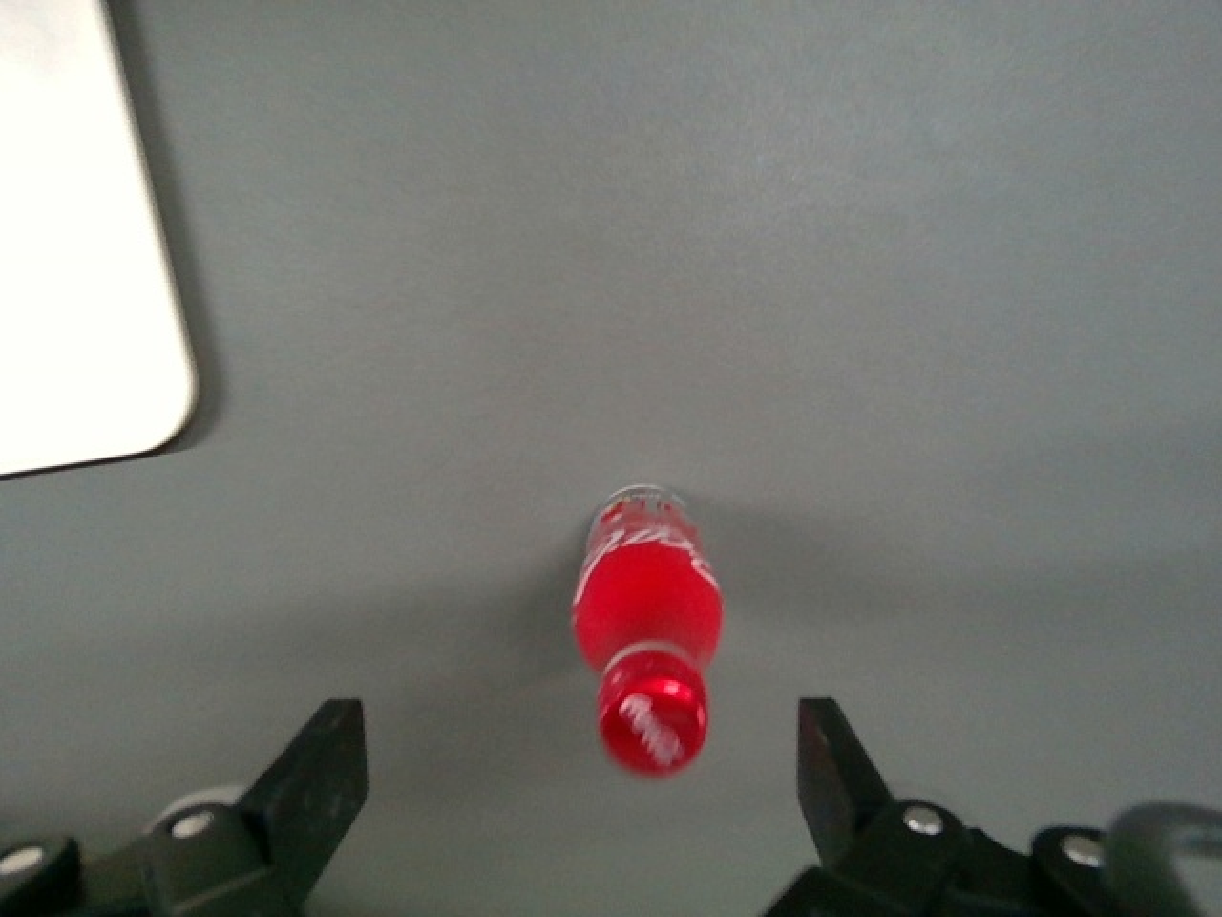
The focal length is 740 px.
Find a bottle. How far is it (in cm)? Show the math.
Pixel: (646, 602)
Edge pixels: (575, 630), (718, 630)
Apparent size = 718 - 575 = 143 px
Actual size: about 4.9 cm
Distance = focal length * actual size / apparent size = 740 * 4.9 / 143 = 25.4 cm
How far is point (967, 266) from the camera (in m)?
0.34
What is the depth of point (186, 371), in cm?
34.2
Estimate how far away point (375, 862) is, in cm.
37.8
